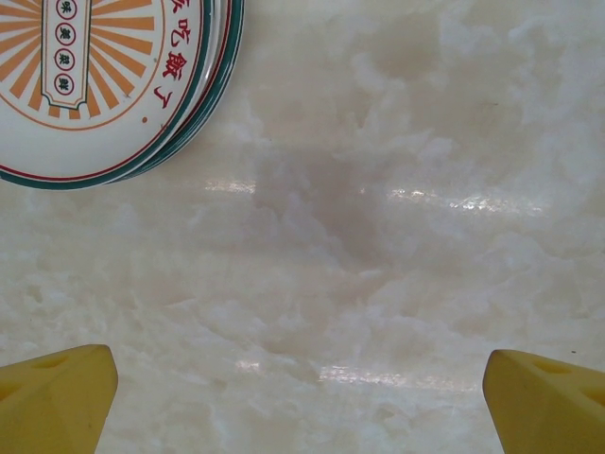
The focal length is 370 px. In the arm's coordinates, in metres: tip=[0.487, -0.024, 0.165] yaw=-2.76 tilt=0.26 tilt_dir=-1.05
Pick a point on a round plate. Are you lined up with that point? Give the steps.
Round plate: at (104, 98)
Going straight down, the gripper lands at: (307, 237)
Gap right in the image: about -0.110 m
Gap up in the image: about 0.082 m
Image right, in the arm's axes = (cos(yaw), sin(yaw)) = (cos(-2.76), sin(-2.76)) = (-0.928, -0.372)
Image up, in the arm's axes = (-sin(yaw), cos(yaw)) = (0.372, -0.928)
Move = gap right * image right + gap up * image up = -0.110 * (-0.928, -0.372) + 0.082 * (0.372, -0.928) = (0.133, -0.035) m
Target = tip + move = (0.487, -0.024) + (0.133, -0.035) = (0.620, -0.059) m
Distance to move = sqrt(0.133^2 + (-0.035)^2) = 0.138 m
Lined up (within 0.02 m)? 0.138 >= 0.02, so no
